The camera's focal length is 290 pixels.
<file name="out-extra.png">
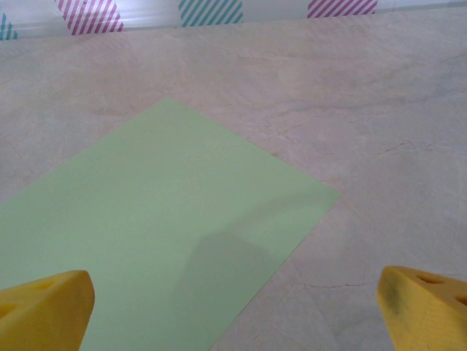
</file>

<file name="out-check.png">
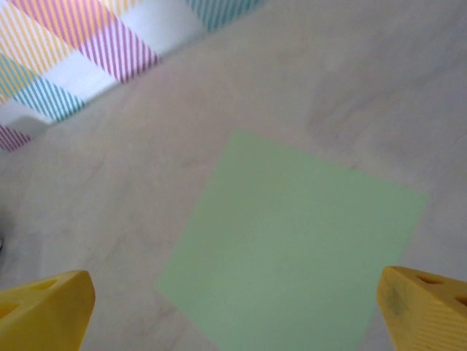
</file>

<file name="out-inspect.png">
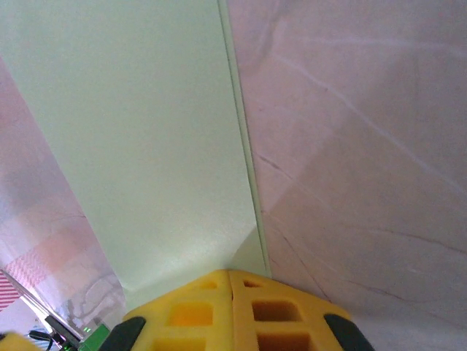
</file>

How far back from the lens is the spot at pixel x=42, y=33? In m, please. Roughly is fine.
around 0.09 meters

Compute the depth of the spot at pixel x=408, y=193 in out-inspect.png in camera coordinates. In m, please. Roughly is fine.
around 0.05 meters

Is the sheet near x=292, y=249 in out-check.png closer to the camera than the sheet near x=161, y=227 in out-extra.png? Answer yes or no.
no

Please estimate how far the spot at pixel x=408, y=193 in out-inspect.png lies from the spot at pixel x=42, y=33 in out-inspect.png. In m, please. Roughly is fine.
around 0.11 meters

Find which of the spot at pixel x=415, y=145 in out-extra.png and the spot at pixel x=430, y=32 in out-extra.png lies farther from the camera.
the spot at pixel x=430, y=32 in out-extra.png

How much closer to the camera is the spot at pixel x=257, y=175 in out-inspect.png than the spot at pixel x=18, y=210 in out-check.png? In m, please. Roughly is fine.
0.44 meters

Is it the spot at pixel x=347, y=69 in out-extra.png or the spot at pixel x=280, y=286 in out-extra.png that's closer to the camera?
the spot at pixel x=280, y=286 in out-extra.png

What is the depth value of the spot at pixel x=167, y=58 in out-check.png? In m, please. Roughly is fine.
around 0.42 meters

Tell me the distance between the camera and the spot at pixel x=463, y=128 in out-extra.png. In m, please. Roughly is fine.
around 0.23 meters

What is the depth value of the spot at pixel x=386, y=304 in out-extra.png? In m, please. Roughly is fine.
around 0.09 meters

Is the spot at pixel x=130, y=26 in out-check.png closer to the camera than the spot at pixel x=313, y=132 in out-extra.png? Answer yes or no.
no

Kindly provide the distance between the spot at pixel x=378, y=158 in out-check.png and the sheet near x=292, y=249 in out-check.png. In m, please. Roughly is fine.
around 0.11 meters

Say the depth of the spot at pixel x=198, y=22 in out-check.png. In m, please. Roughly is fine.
around 0.39 meters

